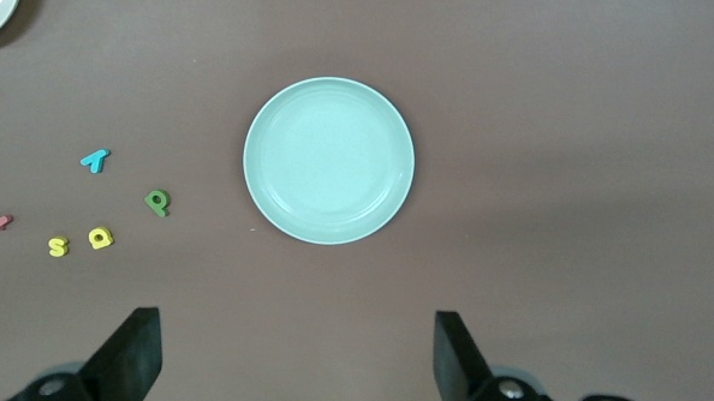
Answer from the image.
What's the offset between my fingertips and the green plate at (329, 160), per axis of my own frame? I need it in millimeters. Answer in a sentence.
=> Relative to the gripper's fingertips, the green plate is positioned 12 mm to the right, 4 mm up and 399 mm forward.
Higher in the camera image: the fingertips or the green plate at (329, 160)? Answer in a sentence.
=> In the camera image, the green plate at (329, 160) appears higher than the fingertips.
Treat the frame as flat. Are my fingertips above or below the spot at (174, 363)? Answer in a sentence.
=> The fingertips appear above the spot at (174, 363) in the frame.
